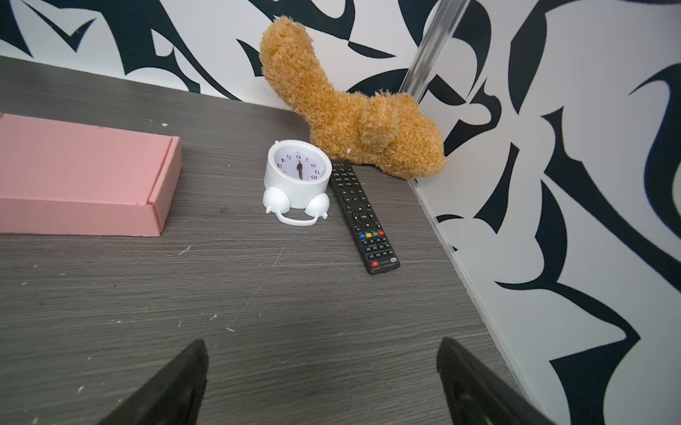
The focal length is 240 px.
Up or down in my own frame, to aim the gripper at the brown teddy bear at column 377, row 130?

Up.

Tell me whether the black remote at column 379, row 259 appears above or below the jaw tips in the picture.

Above.

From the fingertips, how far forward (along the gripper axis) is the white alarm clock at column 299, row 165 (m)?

0.26 metres.

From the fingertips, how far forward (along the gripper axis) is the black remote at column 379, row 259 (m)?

0.18 metres.

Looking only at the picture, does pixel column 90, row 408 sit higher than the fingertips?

No.

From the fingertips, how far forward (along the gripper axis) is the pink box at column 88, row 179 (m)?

0.14 metres.

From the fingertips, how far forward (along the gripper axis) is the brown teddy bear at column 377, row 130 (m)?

0.29 metres.

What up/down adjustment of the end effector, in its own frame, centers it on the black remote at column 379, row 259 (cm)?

Down: 9 centimetres.

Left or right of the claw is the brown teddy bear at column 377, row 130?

Right.

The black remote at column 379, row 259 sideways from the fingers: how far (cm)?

Right: 6 centimetres.

